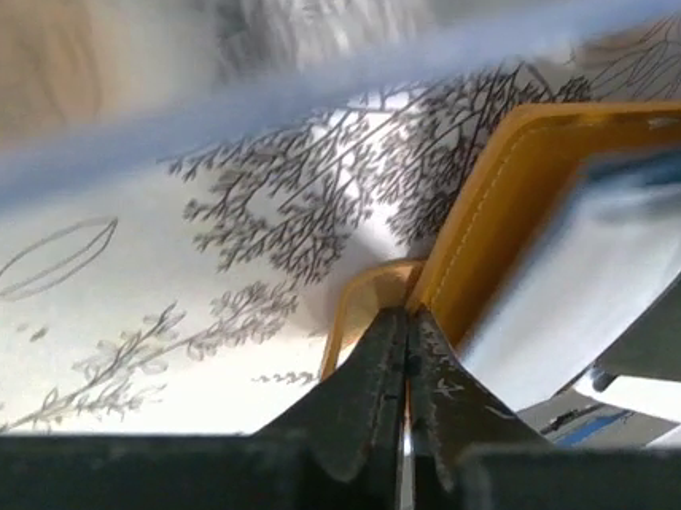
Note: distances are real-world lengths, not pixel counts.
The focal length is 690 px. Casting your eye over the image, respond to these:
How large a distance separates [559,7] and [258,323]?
8.1 cm

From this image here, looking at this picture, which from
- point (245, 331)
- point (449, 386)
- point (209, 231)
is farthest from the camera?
point (245, 331)

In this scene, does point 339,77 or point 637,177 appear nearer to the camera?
point 339,77

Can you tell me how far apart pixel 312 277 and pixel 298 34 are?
0.171 ft

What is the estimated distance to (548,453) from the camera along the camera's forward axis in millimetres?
33

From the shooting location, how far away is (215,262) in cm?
12.1

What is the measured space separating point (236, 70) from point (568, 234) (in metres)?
0.074

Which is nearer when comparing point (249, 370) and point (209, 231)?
point (209, 231)

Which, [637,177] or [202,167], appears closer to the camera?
[202,167]

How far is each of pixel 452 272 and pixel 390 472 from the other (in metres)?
0.080

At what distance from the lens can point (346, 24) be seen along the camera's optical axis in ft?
0.325

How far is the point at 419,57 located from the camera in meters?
0.109

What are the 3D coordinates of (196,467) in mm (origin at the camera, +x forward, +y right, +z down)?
(34, -7, 10)

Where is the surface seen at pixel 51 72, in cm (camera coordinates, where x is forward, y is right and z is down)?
(8.7, -3.5, -2.2)

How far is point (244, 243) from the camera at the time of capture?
12.1 centimetres

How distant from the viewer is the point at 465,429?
0.263 ft

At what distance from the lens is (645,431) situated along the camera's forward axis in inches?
11.27

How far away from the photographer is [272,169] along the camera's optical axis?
11.2cm

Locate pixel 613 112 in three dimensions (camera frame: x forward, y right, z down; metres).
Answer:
(0.127, 0.053, -0.028)

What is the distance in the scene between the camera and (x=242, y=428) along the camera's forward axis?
161 mm

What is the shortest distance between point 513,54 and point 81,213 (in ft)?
0.245

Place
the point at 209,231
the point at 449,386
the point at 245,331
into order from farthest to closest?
the point at 245,331
the point at 209,231
the point at 449,386
